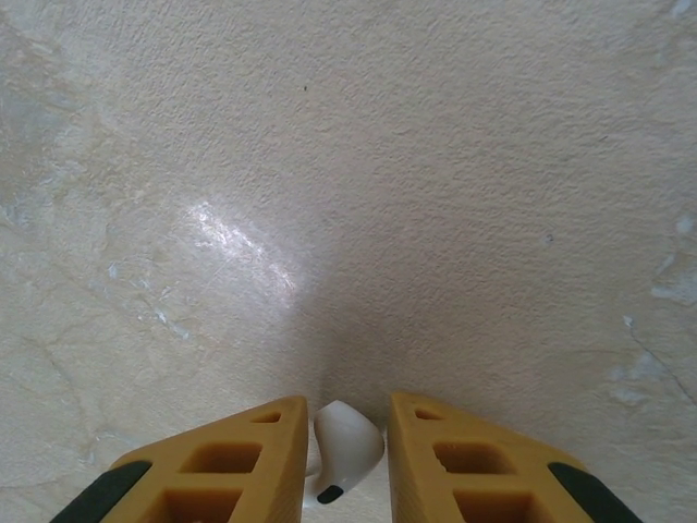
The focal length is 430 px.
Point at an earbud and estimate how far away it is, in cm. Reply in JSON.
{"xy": [352, 446], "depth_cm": 9.0}
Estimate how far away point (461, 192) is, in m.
0.08
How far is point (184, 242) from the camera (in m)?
0.10
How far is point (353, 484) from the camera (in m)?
0.09
